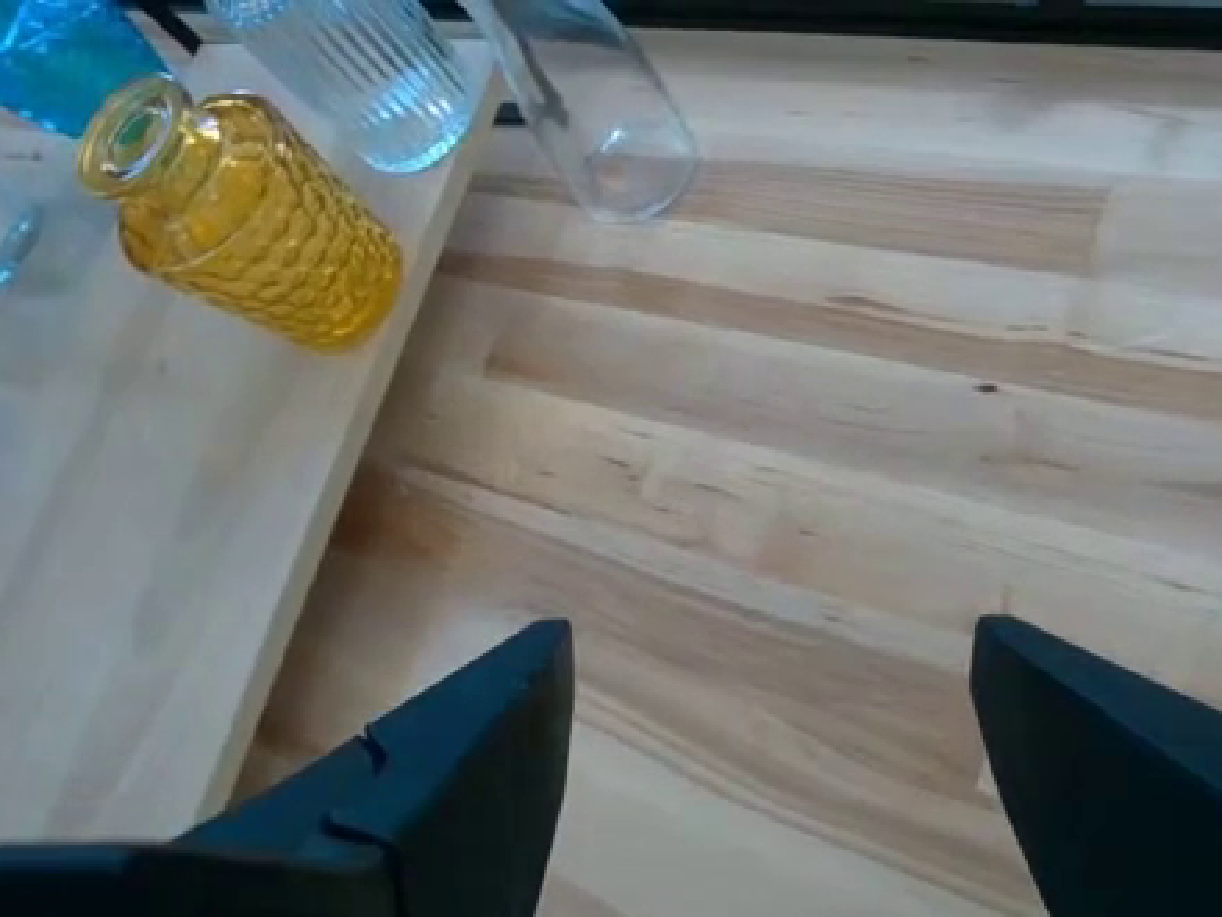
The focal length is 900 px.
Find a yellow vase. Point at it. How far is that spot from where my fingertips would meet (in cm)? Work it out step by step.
Where the fingertips would meet: at (788, 654), depth ≈ 10.9 cm
Yellow vase: at (254, 234), depth ≈ 30.0 cm
Ahead = object depth - fingertip depth = 30.0 - 10.9 = 19.1 cm
Right of the fingertips ≈ -16.1 cm
Down from the fingertips ≈ -10.8 cm
Total distance = √(ahead² + right² + down²) = √(19.1² + (-16.1)² + (-10.8)²) = 27.2 cm
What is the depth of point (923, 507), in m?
0.315
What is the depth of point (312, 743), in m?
0.370
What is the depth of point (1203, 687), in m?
0.271
